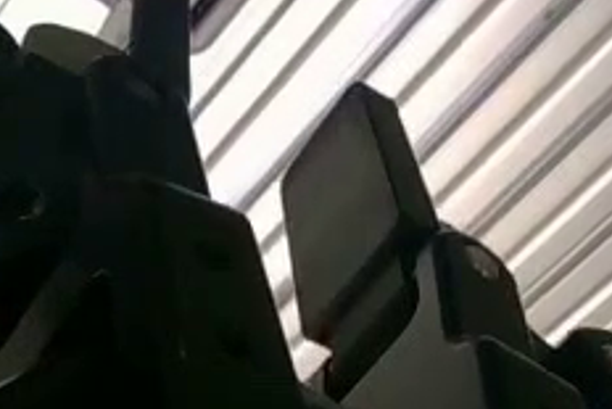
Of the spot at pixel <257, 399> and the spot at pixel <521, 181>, the spot at pixel <257, 399> is higher.
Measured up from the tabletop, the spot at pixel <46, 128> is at 23.1 centimeters.
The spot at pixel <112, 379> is 26.2 centimeters above the tabletop.
